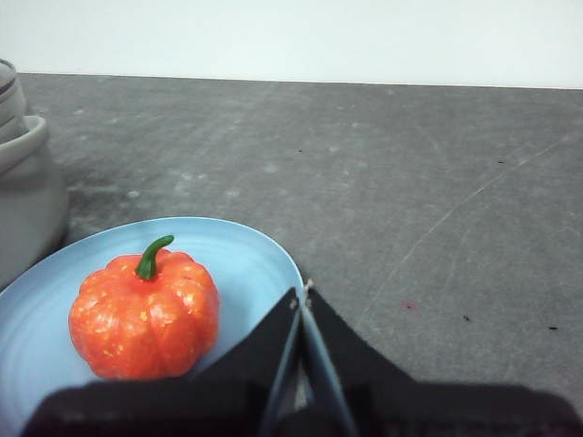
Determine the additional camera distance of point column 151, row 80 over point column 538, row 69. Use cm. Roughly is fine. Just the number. 15
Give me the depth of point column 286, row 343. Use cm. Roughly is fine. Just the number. 9
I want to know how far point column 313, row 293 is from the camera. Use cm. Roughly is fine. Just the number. 13
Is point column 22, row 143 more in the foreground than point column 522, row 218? yes
